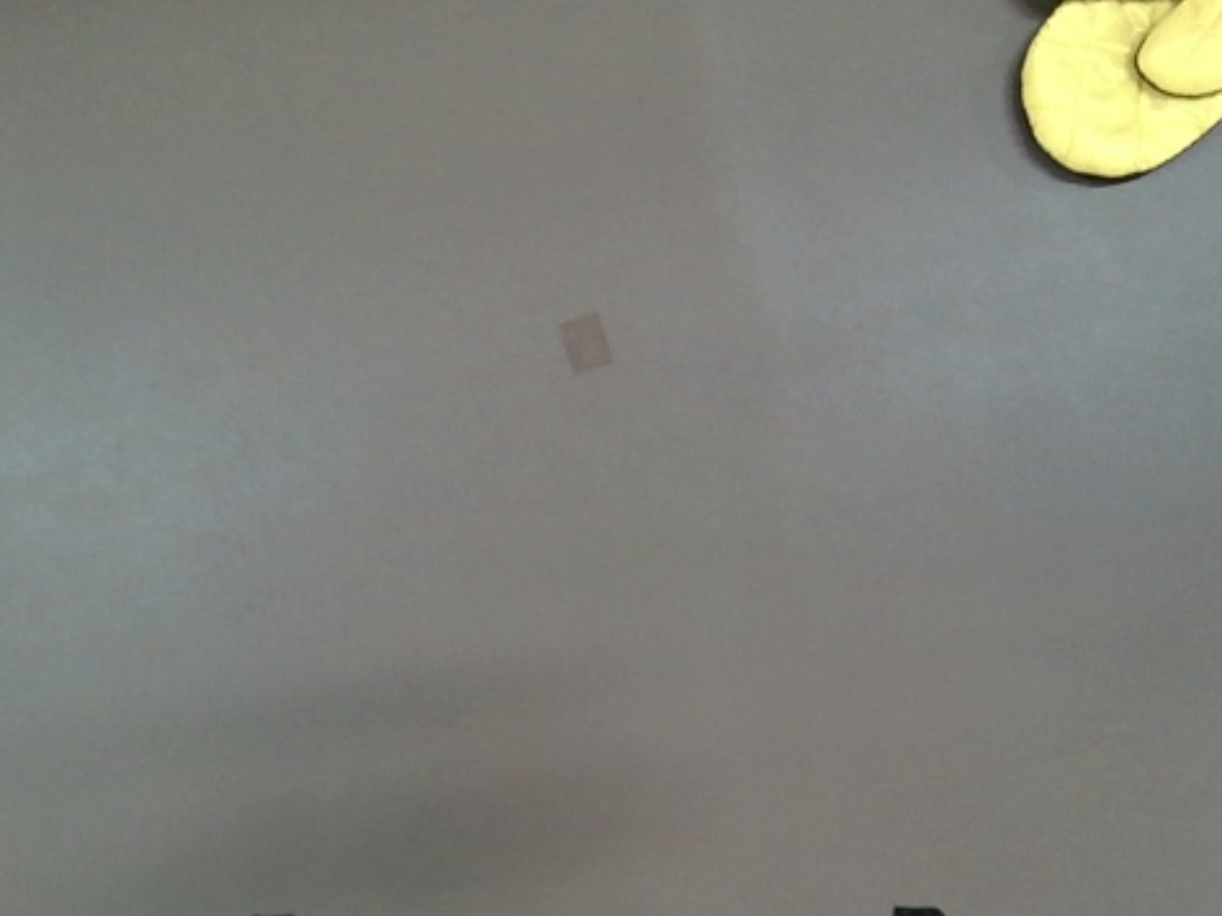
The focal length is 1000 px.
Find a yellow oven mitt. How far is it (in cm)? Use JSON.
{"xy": [1099, 117], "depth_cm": 52.2}
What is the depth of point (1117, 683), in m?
0.56
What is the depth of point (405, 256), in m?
0.56
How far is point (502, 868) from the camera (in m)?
0.59
